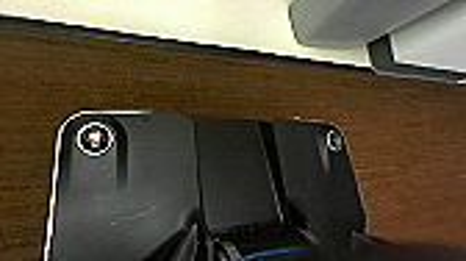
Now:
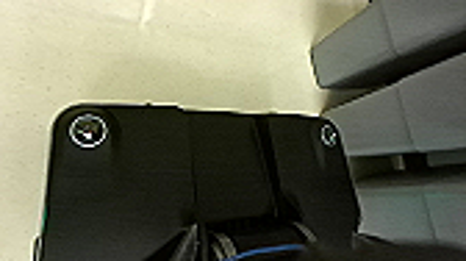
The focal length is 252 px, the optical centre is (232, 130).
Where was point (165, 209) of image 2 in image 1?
[170, 216]
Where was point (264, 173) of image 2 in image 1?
[270, 180]
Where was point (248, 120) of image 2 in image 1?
[253, 126]
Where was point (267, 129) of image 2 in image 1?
[273, 137]
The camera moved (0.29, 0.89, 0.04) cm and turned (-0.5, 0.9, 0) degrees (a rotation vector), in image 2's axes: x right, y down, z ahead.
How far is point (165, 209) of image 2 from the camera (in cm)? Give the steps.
In image 1: (170, 216)
Lens distortion: small
Without the rotation = (170, 216) rotated by (0.5, -0.9, 0) degrees = (166, 214)
Disparity in y = 214 - 209 = 5 px, too small to triangulate
Depth by eye: about 43.6 cm
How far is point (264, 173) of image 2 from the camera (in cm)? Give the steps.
In image 1: (270, 180)
Lens distortion: small
Without the rotation = (270, 180) rotated by (0.5, -0.9, 0) degrees = (266, 178)
Disparity in y = 178 - 173 = 5 px, too small to triangulate
Depth by eye: about 57.0 cm
